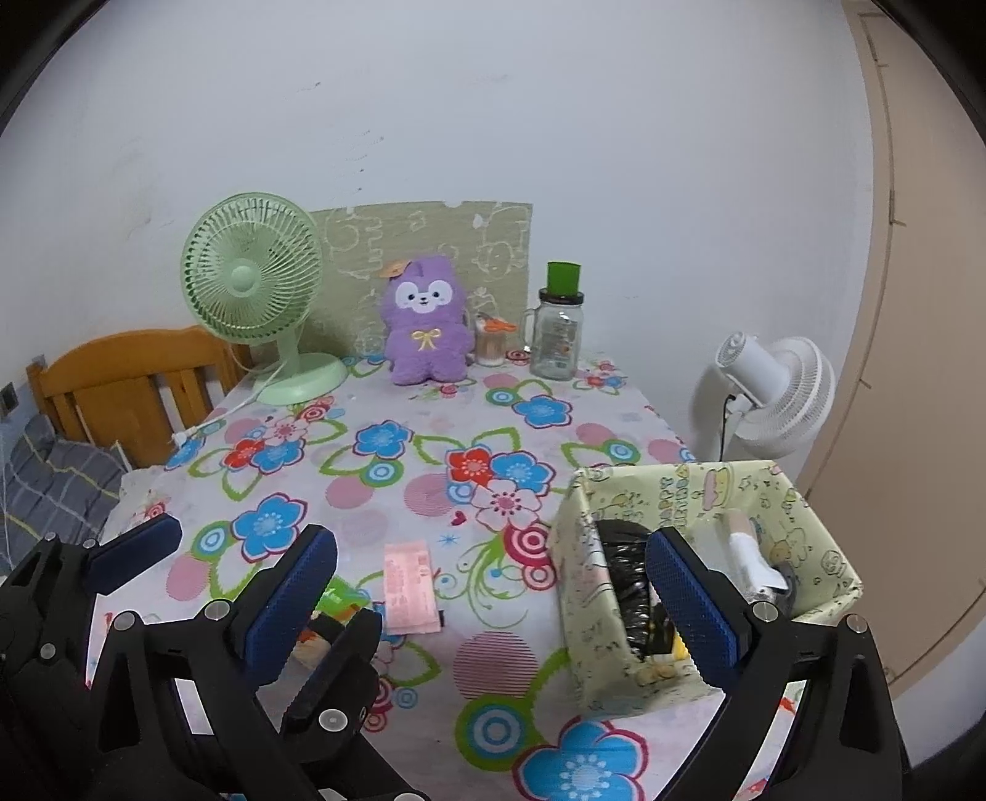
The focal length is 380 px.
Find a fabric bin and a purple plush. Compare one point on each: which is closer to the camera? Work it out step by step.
Fabric bin: pixel (614, 683), depth: about 14.1 cm
Purple plush: pixel (423, 307), depth: about 56.4 cm
Depths: 14.1 < 56.4
Answer: fabric bin
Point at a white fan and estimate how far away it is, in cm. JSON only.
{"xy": [786, 382], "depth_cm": 60.1}
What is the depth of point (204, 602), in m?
0.23
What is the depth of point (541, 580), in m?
0.29
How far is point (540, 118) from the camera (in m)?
0.50
